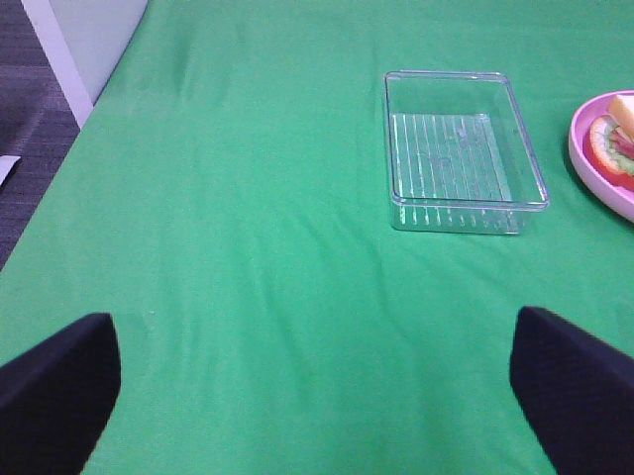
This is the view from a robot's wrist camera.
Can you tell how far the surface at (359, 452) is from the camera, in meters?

The depth is 0.335 m.

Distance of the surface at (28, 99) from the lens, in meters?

It's roughly 1.798 m from the lens.

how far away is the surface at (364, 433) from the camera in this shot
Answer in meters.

That's 0.343 m.

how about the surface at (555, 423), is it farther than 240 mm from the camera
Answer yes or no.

No

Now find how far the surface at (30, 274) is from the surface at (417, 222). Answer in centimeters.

That's roughly 34.6 cm.

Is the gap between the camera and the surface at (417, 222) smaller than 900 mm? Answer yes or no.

Yes

